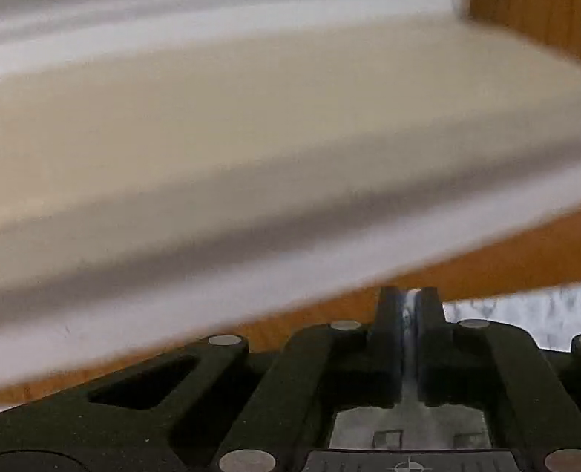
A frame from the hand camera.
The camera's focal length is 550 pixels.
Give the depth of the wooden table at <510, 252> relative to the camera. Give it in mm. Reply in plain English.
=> The depth of the wooden table at <510, 252> is 320 millimetres.
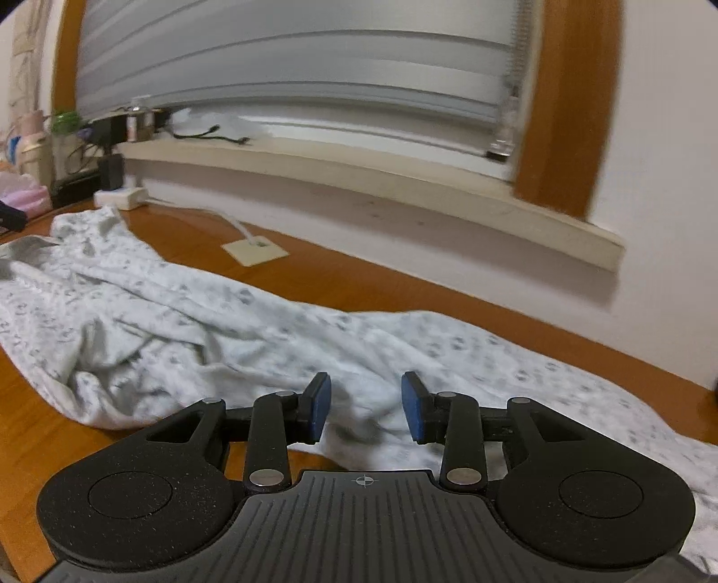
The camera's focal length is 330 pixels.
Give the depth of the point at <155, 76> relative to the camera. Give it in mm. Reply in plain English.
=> The depth of the point at <155, 76> is 515 millimetres.
